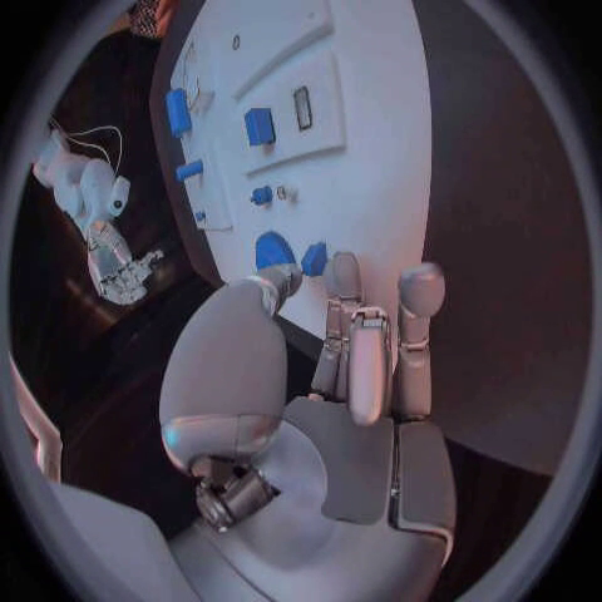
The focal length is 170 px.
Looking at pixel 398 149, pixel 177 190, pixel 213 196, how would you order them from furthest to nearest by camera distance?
pixel 177 190
pixel 213 196
pixel 398 149

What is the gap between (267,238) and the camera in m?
0.177

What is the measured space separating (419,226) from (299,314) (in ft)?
0.544

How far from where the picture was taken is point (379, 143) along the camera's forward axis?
7.9 centimetres

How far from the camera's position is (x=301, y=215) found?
0.146 m

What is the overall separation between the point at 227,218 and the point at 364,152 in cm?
20.2

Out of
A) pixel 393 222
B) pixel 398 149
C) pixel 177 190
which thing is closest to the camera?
pixel 398 149

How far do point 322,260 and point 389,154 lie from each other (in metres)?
0.086

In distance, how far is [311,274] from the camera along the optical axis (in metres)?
0.139

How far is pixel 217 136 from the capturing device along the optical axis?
15.9 centimetres

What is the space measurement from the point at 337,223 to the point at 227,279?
0.306 meters

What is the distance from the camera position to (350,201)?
0.112 m

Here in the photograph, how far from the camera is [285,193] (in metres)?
0.127

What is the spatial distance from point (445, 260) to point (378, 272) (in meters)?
0.051

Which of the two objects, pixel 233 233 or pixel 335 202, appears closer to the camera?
pixel 335 202

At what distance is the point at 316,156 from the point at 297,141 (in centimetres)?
1.7

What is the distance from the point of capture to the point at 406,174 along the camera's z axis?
0.079 m

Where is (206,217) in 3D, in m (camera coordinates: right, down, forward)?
(-0.173, -0.116, 0.255)

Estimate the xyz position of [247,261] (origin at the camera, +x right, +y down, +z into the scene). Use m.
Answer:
(-0.090, -0.049, 0.256)

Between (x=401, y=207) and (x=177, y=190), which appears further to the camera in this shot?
(x=177, y=190)

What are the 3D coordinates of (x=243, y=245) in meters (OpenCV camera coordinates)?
(-0.091, -0.066, 0.240)

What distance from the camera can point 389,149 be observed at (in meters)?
0.078

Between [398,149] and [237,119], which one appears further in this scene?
[237,119]
